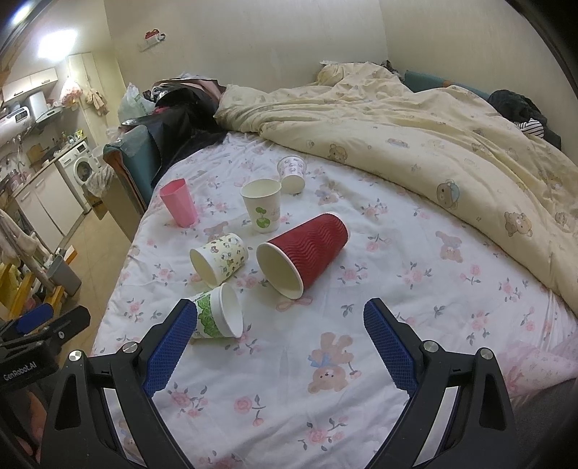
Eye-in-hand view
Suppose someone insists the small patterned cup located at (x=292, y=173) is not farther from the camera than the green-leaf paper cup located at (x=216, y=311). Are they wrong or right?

Wrong

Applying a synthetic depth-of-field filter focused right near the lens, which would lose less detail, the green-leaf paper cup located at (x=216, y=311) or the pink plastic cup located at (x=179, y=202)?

The green-leaf paper cup

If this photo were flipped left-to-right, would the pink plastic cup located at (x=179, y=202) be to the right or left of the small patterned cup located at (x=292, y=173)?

Right

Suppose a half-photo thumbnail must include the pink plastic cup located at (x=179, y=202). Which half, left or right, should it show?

Left

